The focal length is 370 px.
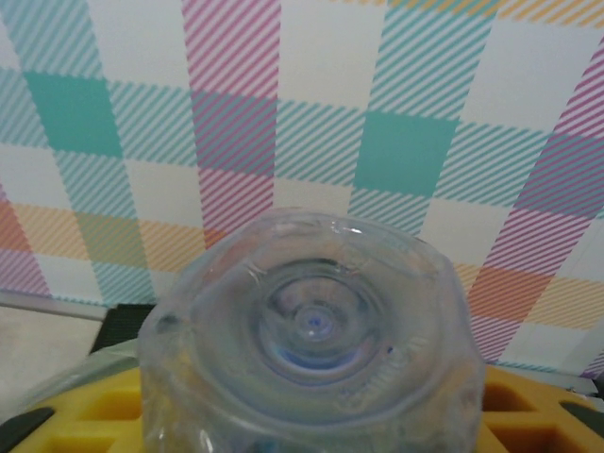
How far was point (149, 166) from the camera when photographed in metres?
0.42

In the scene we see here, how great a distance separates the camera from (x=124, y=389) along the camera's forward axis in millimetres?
70

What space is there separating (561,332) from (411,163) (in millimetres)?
346

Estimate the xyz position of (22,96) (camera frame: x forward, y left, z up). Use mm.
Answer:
(390, 293, 139)

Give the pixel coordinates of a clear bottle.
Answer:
(311, 349)

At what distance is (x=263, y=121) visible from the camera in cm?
37.5

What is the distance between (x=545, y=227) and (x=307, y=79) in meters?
0.31

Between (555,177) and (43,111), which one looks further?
(43,111)

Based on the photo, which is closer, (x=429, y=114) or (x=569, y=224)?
(x=429, y=114)

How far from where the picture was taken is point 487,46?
1.018 ft

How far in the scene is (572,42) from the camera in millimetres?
302

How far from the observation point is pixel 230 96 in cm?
36.3

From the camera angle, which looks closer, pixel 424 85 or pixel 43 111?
pixel 424 85

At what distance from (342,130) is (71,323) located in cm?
47.4

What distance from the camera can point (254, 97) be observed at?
36.1cm

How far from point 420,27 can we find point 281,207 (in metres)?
0.23

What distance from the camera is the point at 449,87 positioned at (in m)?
0.33

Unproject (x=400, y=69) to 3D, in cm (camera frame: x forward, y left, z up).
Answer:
(32.9, -9.2, 14.2)
